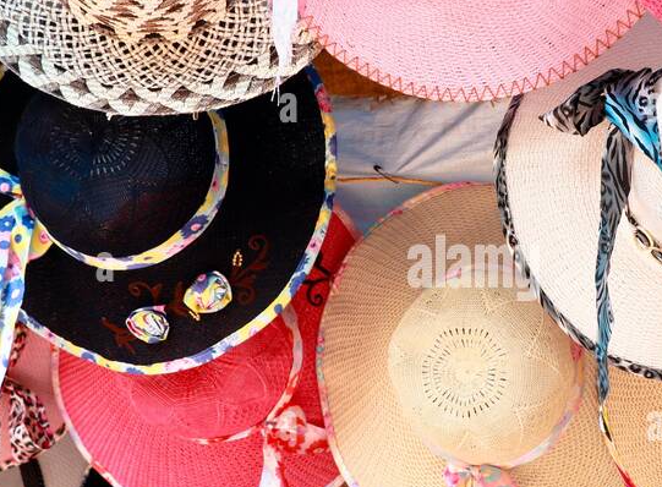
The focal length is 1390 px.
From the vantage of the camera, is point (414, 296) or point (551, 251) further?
point (414, 296)

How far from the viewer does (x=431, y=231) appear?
2729 mm

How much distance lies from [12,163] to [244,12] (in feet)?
2.30

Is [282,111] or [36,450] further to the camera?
[36,450]

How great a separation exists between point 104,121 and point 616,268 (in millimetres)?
883

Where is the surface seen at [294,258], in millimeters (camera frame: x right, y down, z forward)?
(-64, 28, 2509)

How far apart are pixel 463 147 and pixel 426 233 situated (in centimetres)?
18

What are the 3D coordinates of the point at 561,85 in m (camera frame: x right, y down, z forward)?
(0.37, -0.25, 2.22)

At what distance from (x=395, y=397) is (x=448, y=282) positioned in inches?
11.3

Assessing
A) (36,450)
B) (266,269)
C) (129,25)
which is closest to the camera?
(129,25)

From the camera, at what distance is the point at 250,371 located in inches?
107

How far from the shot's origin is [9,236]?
2591 millimetres

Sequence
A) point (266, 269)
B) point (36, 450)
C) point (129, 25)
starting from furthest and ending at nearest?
point (36, 450)
point (266, 269)
point (129, 25)

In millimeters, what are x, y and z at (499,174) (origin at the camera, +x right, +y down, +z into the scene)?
(281, -115, 2311)

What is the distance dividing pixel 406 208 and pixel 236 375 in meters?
0.46

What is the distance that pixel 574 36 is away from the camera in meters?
2.04

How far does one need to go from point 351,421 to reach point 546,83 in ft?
3.03

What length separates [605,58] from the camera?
221 cm

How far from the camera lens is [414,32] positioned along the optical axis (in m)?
2.09

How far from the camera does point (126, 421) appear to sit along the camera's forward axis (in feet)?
9.56

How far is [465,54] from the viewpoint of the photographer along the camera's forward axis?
2075 mm

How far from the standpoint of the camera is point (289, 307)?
2.76 metres

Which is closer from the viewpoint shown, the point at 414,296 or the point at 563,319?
the point at 563,319
